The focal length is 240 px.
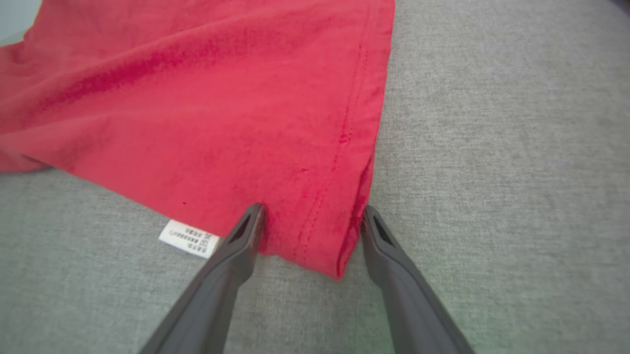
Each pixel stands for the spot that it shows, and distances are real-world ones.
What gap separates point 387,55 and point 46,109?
211mm

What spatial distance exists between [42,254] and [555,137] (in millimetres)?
254

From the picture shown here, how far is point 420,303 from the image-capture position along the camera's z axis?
6.5 cm

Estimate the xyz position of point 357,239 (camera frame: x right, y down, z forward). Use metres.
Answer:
(0.018, 0.018, 0.101)

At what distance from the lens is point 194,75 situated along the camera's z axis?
0.146 meters

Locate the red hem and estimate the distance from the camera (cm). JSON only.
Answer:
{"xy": [332, 167], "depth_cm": 11.1}

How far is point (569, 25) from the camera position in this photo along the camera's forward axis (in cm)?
13.3

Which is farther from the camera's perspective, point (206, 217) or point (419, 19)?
point (419, 19)

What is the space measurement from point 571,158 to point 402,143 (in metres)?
0.070

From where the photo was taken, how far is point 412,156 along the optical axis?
0.112 meters

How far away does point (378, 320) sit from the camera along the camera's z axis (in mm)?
89

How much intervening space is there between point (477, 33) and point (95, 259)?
0.240 m

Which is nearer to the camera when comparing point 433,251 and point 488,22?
point 433,251

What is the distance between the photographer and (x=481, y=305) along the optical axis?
83mm

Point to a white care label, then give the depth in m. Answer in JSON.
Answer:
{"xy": [189, 238], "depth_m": 0.111}

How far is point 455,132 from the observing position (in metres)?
0.113

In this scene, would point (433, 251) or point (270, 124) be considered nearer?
point (433, 251)

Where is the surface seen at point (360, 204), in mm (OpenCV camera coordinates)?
(20, 4, 105)

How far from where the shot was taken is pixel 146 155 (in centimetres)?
12.5
